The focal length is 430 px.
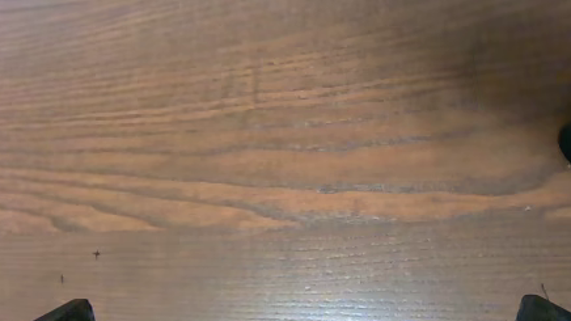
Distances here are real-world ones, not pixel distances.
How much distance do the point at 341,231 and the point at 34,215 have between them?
257 millimetres

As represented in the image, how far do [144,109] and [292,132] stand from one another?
122mm

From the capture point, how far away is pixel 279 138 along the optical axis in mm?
281

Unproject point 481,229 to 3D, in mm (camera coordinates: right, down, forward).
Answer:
(108, 38, 228)

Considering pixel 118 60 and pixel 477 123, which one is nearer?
pixel 477 123

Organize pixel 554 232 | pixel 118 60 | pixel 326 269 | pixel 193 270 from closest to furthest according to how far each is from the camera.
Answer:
pixel 554 232 < pixel 326 269 < pixel 193 270 < pixel 118 60

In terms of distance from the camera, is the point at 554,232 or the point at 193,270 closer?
the point at 554,232

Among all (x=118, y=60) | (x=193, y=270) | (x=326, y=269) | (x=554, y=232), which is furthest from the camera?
(x=118, y=60)

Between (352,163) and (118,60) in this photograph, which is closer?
(352,163)

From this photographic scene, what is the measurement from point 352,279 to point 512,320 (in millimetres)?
88

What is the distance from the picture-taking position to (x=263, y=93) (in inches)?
11.40

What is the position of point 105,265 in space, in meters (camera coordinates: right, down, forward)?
(-0.134, 0.078, 0.318)

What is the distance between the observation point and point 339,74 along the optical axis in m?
0.271

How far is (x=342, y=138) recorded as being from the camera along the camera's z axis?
265mm

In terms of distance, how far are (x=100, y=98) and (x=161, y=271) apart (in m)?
0.147

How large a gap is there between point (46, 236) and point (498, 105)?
0.342 m

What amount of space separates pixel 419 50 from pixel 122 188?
0.757 ft

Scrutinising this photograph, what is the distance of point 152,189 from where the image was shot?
31.2 centimetres

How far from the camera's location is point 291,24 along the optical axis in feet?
0.949

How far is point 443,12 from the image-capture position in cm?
25.3

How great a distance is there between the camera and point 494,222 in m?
0.226

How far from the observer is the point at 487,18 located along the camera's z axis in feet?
0.796

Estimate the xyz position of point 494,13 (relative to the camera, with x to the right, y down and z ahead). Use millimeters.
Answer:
(120, -84, 242)
